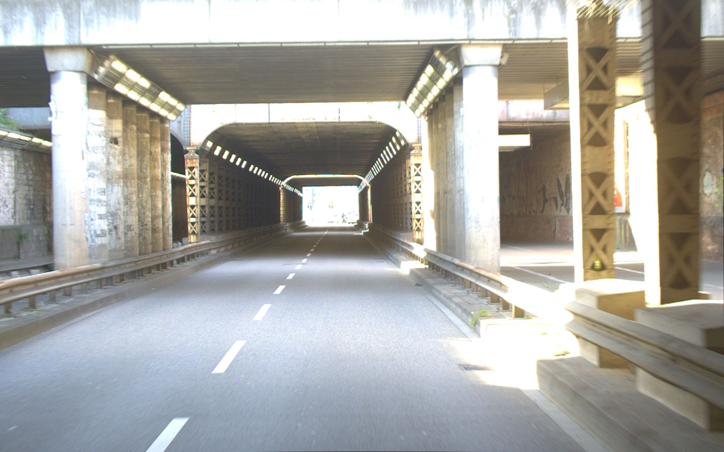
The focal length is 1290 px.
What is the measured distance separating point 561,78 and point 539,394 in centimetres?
1960

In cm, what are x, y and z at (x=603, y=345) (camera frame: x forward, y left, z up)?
(1090, -206, -104)

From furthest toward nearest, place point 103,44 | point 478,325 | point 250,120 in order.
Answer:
point 250,120 > point 103,44 > point 478,325

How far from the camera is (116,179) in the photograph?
26.4 meters

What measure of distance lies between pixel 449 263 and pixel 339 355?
46.0ft

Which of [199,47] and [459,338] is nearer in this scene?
[459,338]

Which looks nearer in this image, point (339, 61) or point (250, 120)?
point (339, 61)

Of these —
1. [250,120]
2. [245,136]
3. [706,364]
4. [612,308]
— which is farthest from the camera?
[245,136]

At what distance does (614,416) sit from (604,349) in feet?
6.08

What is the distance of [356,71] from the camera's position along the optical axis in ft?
94.0

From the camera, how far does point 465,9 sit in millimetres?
23912

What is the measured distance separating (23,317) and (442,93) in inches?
559

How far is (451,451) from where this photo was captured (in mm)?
8715

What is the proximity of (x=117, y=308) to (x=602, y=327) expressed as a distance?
501 inches

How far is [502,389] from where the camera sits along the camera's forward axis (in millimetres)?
12017

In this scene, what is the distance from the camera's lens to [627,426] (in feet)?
28.3

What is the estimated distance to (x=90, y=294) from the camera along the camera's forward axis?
873 inches

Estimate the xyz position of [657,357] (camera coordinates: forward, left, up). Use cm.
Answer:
(926, -214, -97)

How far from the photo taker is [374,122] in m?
44.9

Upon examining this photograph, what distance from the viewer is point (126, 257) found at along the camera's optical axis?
2829 centimetres

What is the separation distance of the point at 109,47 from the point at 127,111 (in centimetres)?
440

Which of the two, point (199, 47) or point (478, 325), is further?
point (199, 47)

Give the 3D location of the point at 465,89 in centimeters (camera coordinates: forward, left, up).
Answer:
(2807, -231, 285)
